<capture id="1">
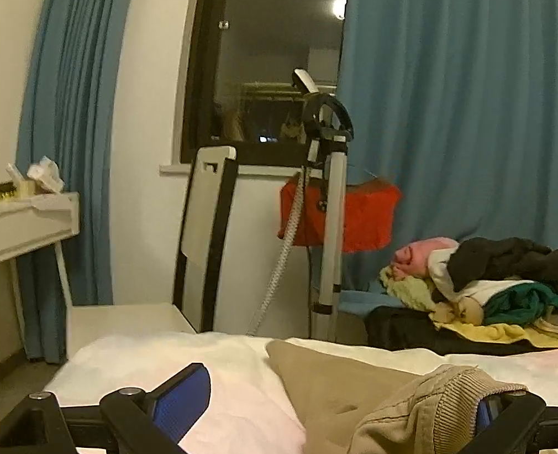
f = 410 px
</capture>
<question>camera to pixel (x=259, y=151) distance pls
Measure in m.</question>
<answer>roughly 1.64 metres</answer>
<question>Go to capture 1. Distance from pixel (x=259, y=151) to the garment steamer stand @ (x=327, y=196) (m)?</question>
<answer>roughly 0.69 metres</answer>
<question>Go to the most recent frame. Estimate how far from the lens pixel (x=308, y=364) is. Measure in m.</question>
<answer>roughly 0.46 metres</answer>
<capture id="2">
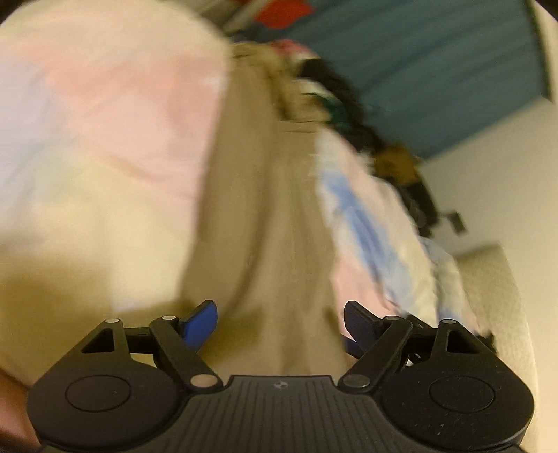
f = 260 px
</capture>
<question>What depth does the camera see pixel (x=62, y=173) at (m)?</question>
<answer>roughly 0.14 metres</answer>
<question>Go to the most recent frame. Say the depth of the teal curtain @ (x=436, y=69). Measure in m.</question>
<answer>roughly 1.19 metres</answer>
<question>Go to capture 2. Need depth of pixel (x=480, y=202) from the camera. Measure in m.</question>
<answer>roughly 1.41 metres</answer>
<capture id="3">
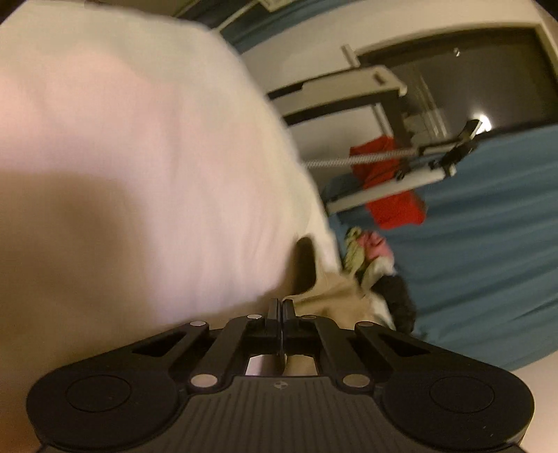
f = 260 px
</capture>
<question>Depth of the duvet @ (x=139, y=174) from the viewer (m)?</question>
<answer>roughly 0.12 metres</answer>
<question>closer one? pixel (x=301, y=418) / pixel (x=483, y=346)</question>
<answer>pixel (x=301, y=418)</answer>
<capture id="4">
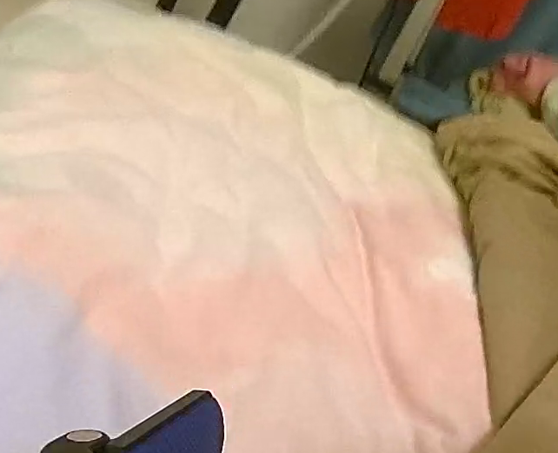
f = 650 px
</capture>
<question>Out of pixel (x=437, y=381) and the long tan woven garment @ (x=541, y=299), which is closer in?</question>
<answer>pixel (x=437, y=381)</answer>
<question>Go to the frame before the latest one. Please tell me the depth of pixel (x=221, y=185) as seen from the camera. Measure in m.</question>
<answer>roughly 0.19 metres</answer>
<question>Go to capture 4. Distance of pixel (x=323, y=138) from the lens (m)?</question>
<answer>roughly 0.52 metres</answer>
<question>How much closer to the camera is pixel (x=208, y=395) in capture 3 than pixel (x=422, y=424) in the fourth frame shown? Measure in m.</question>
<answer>0.26 metres</answer>
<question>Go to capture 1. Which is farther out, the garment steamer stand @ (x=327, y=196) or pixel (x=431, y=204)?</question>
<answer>pixel (x=431, y=204)</answer>
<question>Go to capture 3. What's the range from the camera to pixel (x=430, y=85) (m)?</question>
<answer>roughly 1.08 metres</answer>
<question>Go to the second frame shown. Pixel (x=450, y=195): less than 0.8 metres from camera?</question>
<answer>no</answer>
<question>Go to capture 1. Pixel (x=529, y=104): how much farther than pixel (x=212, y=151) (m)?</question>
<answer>roughly 0.19 metres</answer>
